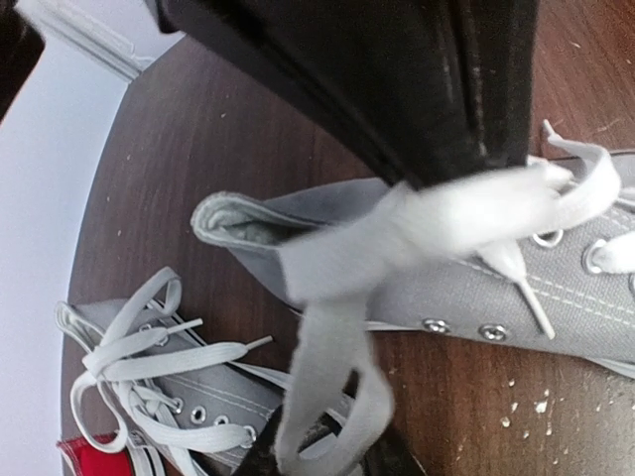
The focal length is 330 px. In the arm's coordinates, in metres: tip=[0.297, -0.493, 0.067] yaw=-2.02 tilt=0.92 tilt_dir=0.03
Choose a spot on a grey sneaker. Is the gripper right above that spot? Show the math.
Grey sneaker: at (552, 290)
Spot straight below the gripper: (390, 404)
Offset right in the picture ~ 0.068 m
Offset up in the picture ~ 0.033 m
Picture right, in the arm's axes = (cos(yaw), sin(yaw)) = (cos(-2.02), sin(-2.02)) = (-0.434, -0.901)
Picture up, in the arm's axes = (-sin(yaw), cos(yaw)) = (0.901, -0.434)
Move = offset right * picture right + offset up * picture up = 0.068 * (-0.434, -0.901) + 0.033 * (0.901, -0.434) = (0.000, -0.076) m
Goal = tip + move = (0.297, -0.493) + (0.000, -0.076) = (0.297, -0.569) m
Distance to move = sqrt(0.000**2 + (-0.076)**2) = 0.076 m
Lined up (within 0.02 m)? 0.076 >= 0.02, so no
